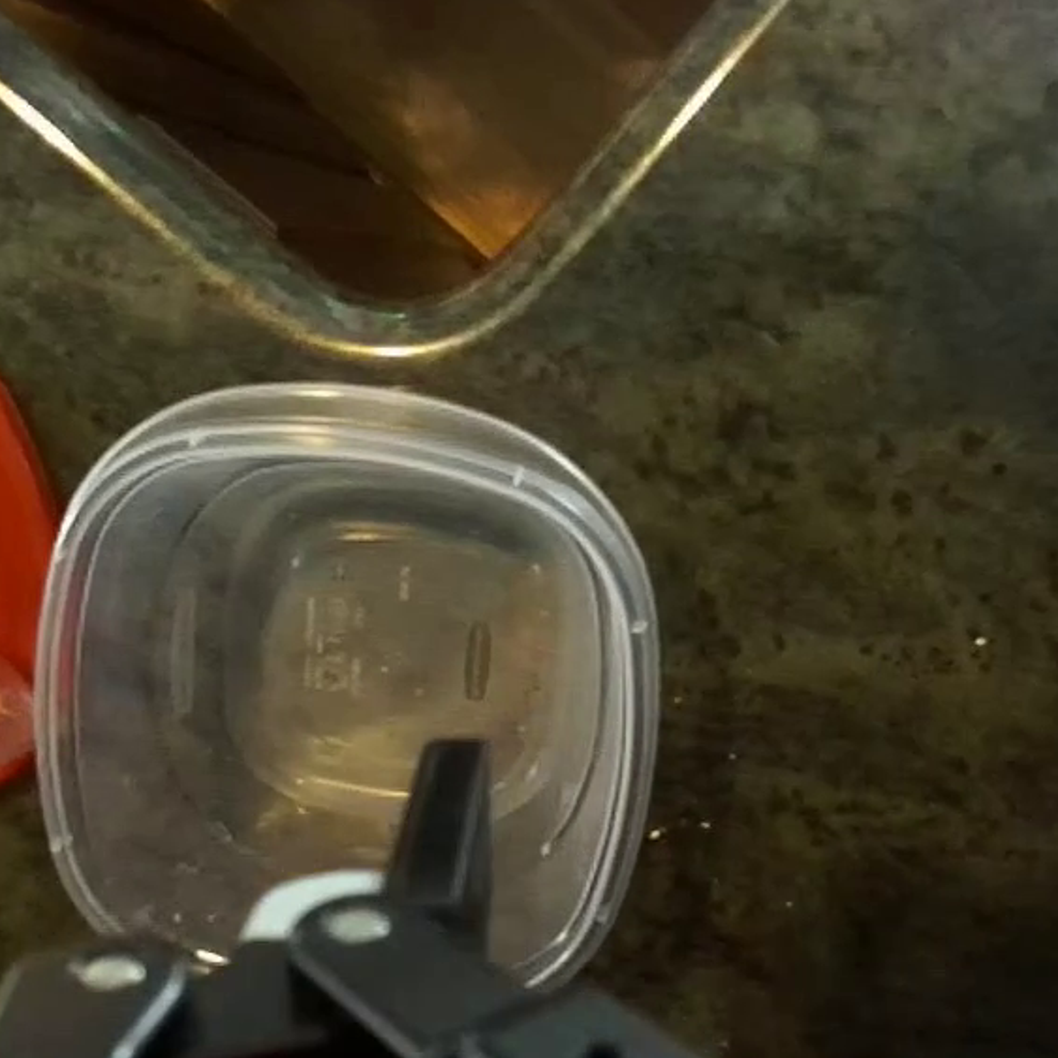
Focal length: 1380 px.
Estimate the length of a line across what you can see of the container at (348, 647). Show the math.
Actual size ≈ 15.5 cm
Edge pixels: (42, 641), (659, 709)
Size in the image = √((659 - 42)² + (709 - 641)²) = 621 px
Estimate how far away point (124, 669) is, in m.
0.381
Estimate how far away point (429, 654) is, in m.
0.429
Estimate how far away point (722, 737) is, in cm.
43.5
